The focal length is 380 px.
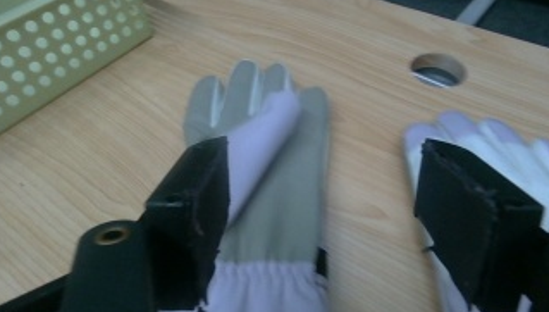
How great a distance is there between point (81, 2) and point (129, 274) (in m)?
0.34

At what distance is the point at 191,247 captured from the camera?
0.231 feet

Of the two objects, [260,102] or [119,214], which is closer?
[119,214]

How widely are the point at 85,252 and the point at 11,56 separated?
0.31 meters

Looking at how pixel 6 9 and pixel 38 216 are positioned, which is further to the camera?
pixel 6 9

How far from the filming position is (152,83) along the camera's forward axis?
1.163ft

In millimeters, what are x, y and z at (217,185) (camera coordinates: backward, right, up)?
(-87, -13, -7)

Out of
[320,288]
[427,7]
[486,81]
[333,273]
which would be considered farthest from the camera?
[427,7]

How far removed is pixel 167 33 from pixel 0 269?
0.27m

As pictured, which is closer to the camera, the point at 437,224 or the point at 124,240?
the point at 124,240

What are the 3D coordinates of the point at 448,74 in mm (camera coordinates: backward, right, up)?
(-335, 159, 74)

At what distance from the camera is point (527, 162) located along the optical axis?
227 mm

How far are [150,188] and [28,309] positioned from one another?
0.733ft

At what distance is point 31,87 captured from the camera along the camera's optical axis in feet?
1.06

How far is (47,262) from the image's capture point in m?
0.25

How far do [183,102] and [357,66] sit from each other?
0.16m

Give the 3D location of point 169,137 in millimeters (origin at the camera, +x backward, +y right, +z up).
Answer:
(-311, -86, 16)

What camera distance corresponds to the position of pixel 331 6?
0.42 meters

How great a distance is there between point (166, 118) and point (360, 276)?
204 mm

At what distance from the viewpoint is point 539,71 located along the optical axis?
32.8 centimetres

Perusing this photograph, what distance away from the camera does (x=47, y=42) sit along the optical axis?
0.32m

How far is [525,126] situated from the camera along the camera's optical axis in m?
0.29

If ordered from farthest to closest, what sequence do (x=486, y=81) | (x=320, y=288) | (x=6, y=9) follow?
(x=6, y=9), (x=486, y=81), (x=320, y=288)
